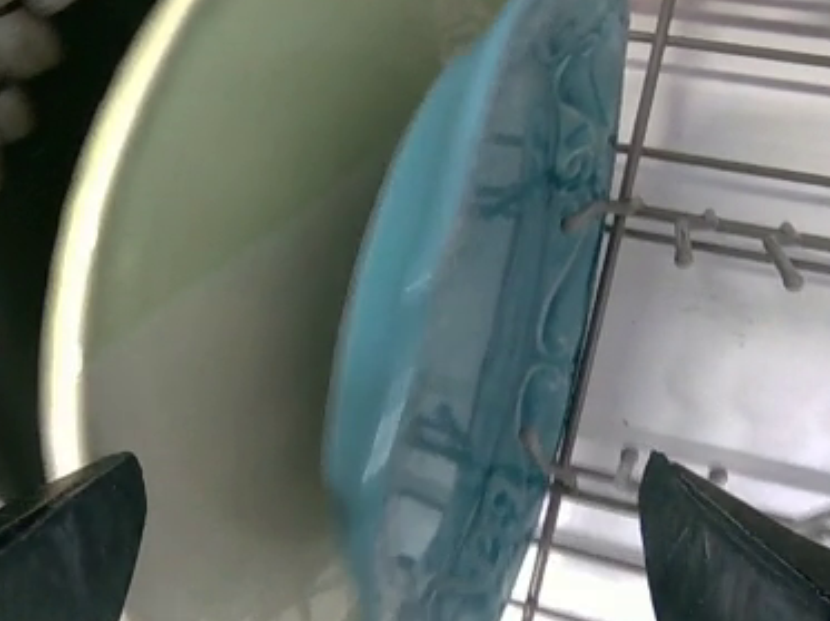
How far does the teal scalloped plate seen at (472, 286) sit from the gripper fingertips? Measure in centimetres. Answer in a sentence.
The teal scalloped plate seen at (472, 286) is located 4.1 centimetres from the end effector's fingertips.

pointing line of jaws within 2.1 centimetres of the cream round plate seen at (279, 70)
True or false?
false

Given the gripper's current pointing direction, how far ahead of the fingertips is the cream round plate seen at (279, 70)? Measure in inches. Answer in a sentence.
For the fingertips to be even with the cream round plate seen at (279, 70), the arm must advance 2.6 inches.

